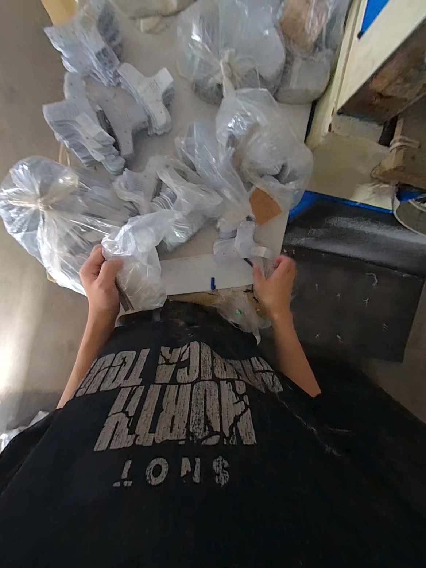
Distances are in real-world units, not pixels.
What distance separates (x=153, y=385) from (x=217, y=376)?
0.263 ft

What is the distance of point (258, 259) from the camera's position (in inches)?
24.12

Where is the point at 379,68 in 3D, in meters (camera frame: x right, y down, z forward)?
(0.272, -0.353, 0.343)

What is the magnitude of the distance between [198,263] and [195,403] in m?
0.403

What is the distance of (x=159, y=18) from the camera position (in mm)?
512

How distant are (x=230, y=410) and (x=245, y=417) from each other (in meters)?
0.017

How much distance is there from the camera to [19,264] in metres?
1.283

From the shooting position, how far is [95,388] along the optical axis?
0.900 ft

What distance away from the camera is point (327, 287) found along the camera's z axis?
153.5 cm

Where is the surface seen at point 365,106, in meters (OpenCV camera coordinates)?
(0.296, -0.345, 0.406)

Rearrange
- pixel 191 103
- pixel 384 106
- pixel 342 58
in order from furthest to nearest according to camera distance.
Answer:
pixel 191 103
pixel 342 58
pixel 384 106

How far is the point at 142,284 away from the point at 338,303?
1577 millimetres

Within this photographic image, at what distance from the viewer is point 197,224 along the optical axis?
51.7 cm

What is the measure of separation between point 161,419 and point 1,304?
5.803 feet

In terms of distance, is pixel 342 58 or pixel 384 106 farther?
pixel 342 58

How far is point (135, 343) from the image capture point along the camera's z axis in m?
0.353

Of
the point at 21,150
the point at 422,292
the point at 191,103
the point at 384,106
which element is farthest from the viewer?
the point at 422,292

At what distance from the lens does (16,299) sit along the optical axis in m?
1.343

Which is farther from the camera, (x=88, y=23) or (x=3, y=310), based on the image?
(x=3, y=310)

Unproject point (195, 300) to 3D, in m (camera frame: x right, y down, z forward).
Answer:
(-0.049, 0.047, 0.581)

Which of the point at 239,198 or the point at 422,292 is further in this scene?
the point at 422,292

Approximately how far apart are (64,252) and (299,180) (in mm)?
528

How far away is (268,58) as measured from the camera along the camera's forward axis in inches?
17.95
